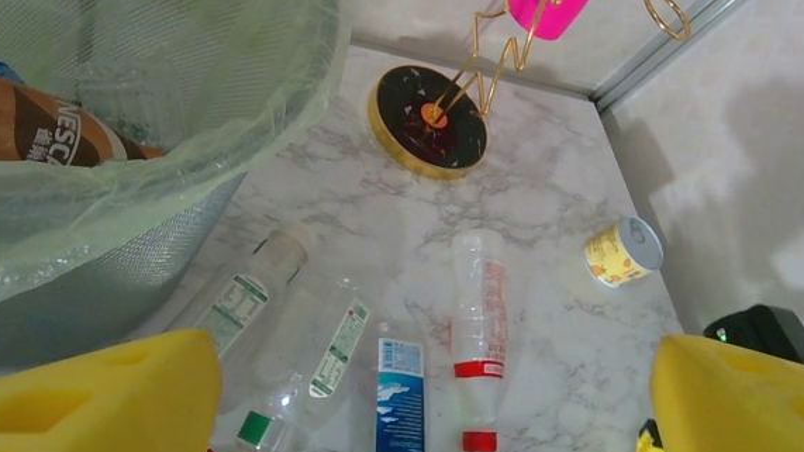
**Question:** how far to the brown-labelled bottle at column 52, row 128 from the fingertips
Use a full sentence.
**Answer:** Distance from the claw tips to the brown-labelled bottle at column 52, row 128 is estimated at 28.7 cm.

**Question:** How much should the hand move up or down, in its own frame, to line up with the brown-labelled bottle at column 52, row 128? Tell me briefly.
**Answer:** Go 4.2 cm down.

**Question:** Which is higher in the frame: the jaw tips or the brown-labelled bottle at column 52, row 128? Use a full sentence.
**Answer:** The brown-labelled bottle at column 52, row 128 is higher in the frame.

